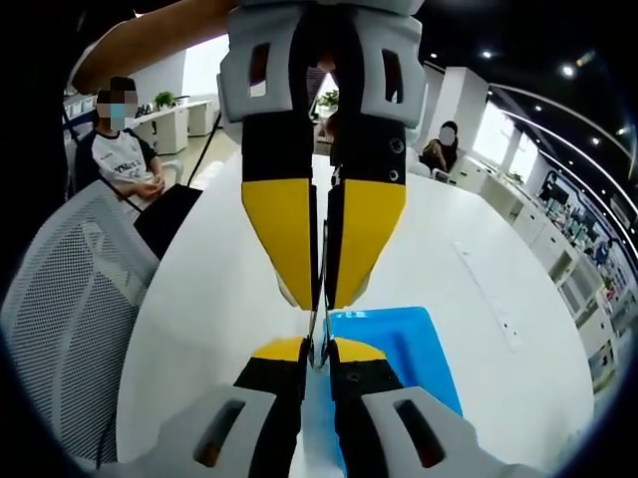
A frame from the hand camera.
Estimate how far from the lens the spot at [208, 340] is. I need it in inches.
7.6 in.
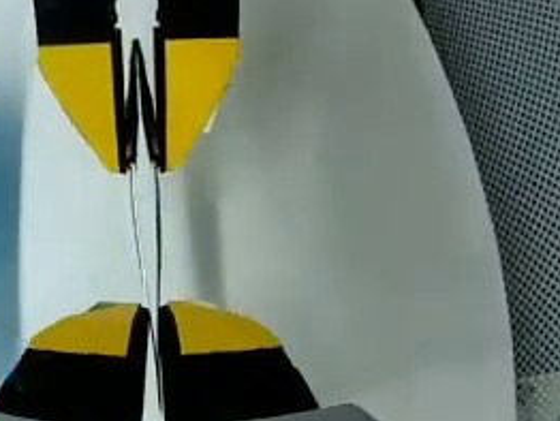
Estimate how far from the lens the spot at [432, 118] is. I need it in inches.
8.3 in.
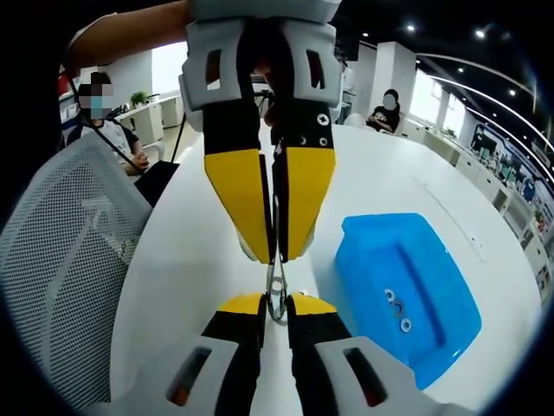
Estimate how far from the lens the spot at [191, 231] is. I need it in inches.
8.1 in.
